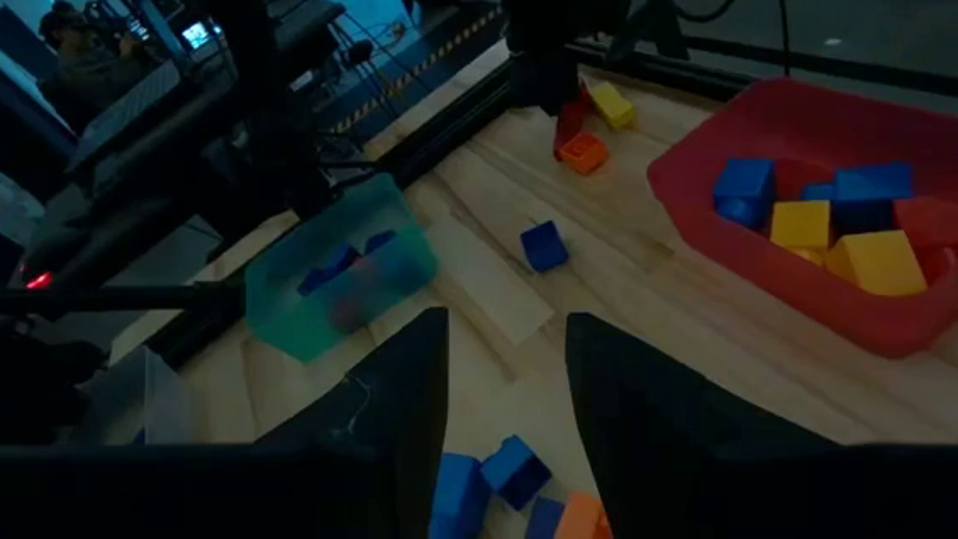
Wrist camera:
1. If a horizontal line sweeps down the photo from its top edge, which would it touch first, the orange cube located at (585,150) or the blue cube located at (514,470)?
the orange cube
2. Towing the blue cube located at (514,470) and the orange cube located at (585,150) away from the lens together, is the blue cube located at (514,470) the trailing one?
yes
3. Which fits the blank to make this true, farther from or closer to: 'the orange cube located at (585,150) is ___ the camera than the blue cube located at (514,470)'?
farther from
